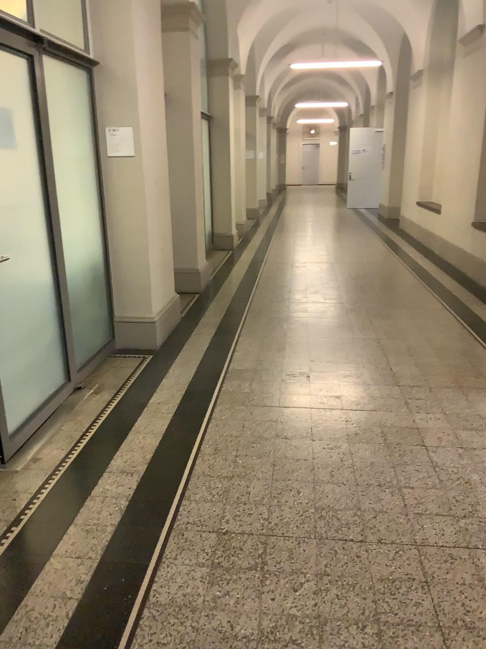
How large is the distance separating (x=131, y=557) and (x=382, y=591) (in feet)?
3.13

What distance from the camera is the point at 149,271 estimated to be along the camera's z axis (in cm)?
438

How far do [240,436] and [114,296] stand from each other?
1.99m

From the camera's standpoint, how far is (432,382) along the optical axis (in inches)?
146

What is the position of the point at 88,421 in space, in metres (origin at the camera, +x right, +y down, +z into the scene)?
(-0.92, 0.62, 3.22)

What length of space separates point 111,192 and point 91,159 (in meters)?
0.28

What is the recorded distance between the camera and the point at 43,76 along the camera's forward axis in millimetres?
3076

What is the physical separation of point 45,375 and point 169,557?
5.21ft

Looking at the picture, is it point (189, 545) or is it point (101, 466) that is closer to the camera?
point (189, 545)

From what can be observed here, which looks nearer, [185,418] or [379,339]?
[185,418]

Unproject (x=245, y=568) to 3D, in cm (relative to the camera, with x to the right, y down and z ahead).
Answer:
(1, 95, 205)

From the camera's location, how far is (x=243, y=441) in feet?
9.80

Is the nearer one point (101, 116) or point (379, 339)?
point (101, 116)

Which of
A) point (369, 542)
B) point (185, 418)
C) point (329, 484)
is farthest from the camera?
point (185, 418)

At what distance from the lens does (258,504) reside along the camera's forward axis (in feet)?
7.96

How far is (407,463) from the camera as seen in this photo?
8.96ft

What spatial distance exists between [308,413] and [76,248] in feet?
6.47

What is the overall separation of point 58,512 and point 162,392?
1315 mm

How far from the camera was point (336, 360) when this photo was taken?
4121mm

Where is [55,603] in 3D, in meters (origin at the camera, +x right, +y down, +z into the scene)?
(-0.65, 1.00, 1.89)

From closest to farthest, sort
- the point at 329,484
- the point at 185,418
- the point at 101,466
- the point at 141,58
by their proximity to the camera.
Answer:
the point at 329,484
the point at 101,466
the point at 185,418
the point at 141,58

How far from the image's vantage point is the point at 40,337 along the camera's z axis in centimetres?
318

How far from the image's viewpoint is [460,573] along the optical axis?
2.02 meters
